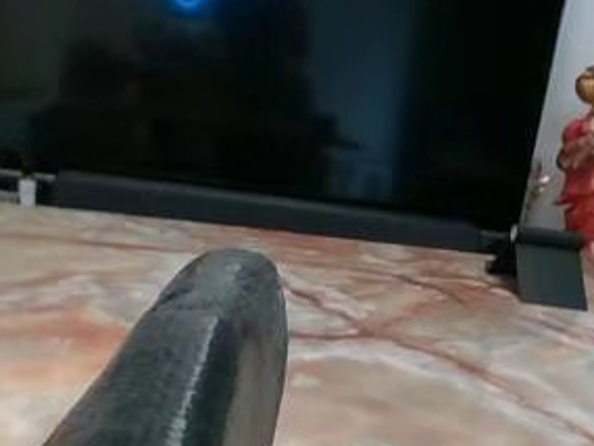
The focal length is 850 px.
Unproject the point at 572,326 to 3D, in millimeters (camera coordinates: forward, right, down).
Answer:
(692, 231, 87)

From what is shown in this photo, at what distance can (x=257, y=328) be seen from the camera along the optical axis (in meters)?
0.081

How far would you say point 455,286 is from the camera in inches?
30.72

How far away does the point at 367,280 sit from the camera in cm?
76.1

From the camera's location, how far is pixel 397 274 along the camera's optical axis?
2.612ft

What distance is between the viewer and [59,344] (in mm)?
510

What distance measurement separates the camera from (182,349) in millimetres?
70

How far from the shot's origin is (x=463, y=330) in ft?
2.102

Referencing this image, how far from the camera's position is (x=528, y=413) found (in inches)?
19.21

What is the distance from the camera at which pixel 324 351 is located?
55.2cm

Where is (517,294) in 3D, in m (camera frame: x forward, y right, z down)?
(0.764, 0.203, 0.067)

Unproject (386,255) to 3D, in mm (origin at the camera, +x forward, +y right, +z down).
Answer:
(878, 94, 35)
